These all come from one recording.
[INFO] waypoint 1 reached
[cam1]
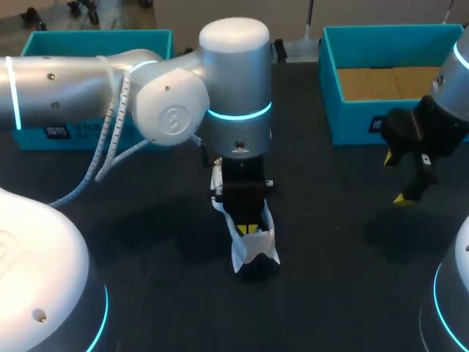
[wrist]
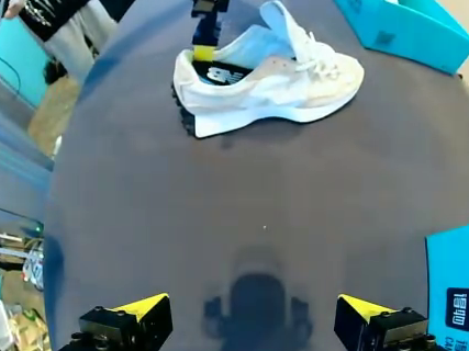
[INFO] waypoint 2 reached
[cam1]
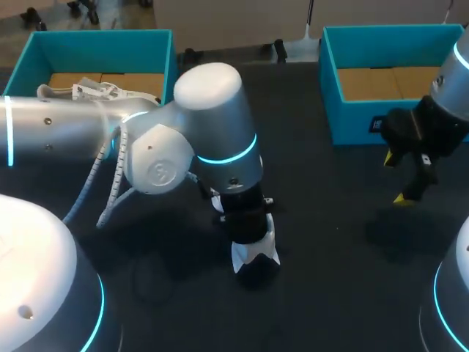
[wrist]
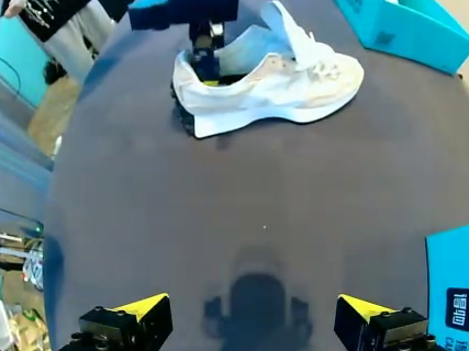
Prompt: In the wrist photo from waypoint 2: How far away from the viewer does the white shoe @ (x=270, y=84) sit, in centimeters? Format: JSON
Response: {"value_cm": 26.0}

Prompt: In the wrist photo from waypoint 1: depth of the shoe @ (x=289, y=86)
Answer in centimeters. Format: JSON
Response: {"value_cm": 27.7}

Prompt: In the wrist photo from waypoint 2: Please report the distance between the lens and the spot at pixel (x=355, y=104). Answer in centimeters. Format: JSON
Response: {"value_cm": 33.9}

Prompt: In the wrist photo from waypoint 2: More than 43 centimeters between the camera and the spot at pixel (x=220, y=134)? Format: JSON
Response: {"value": false}

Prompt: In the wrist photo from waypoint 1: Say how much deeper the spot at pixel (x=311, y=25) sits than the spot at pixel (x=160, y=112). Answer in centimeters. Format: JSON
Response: {"value_cm": 6.8}

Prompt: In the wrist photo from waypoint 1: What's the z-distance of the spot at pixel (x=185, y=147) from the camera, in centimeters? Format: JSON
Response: {"value_cm": 33.5}

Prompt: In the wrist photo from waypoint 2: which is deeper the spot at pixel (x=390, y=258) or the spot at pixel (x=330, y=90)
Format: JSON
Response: {"value": "spot at pixel (x=330, y=90)"}

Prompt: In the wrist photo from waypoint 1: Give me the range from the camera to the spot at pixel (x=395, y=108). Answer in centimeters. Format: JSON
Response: {"value_cm": 33.3}

